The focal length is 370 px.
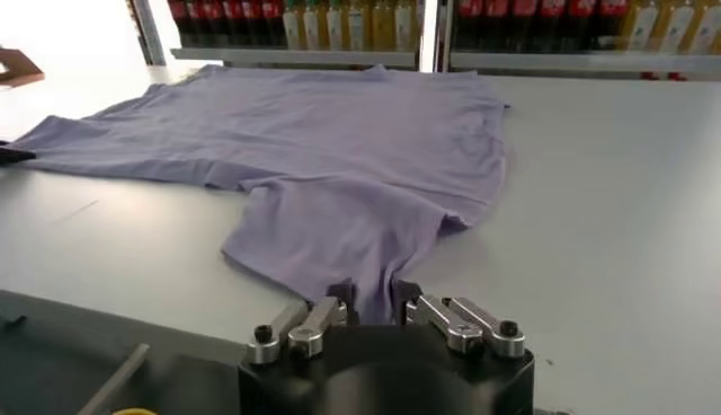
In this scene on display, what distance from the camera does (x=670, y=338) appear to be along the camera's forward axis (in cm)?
20.5

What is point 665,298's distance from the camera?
0.738 ft

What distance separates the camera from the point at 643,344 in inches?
7.99

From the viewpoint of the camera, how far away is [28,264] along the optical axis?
0.272m

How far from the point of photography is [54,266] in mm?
268

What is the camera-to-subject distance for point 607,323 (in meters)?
0.214

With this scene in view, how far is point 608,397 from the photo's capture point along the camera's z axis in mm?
183
